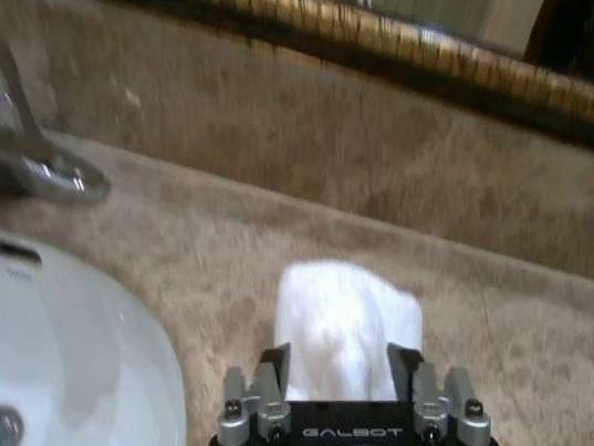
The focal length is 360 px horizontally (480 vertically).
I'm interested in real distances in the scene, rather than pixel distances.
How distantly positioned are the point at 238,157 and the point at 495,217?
293 millimetres

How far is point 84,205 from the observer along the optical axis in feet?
1.194

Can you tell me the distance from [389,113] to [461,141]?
0.259 ft

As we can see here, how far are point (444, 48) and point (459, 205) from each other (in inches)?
5.26

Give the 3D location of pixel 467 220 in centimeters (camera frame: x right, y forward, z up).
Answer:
(19.7, 39.6, 0.2)

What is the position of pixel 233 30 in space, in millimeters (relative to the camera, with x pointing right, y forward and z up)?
(-58, 346, 136)

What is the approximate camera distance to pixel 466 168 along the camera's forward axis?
14.58 inches

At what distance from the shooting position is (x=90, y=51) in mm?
372

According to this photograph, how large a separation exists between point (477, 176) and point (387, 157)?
0.324 feet

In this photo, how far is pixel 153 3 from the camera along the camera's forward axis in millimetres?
347

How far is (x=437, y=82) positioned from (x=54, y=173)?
368mm

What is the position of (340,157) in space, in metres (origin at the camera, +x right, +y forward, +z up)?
(0.048, 0.384, 0.053)

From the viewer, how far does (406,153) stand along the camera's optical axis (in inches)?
14.67

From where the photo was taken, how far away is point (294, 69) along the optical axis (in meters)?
0.353

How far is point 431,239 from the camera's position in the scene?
0.411 meters

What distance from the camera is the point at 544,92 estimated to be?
327 millimetres

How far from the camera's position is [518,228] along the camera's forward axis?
391 millimetres

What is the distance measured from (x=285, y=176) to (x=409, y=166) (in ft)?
0.445
